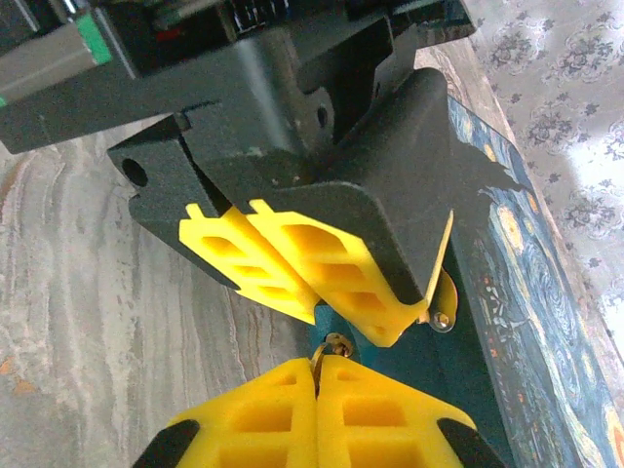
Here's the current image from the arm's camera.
Prompt: What's the 3D distance the key @ (336, 344) to the box @ (526, 292) (centimeters)? Leave out the unit.
Response: 10.2

Prompt: Given 20 cm, is the key @ (336, 344) nearer the camera than that?
Response: yes

Prompt: How far away from the viewer does the spot at pixel (216, 296) sit (centimeters)? Leave out the unit.
Response: 15.4

Prompt: Depth of the spot at pixel (101, 358) from the viewer (centimeters)? Leave out the unit.
Response: 12.2

Prompt: Distance of the spot at pixel (145, 309) relative to the spot at pixel (267, 33) (centimeters)? Leave out the unit.
Response: 11.9

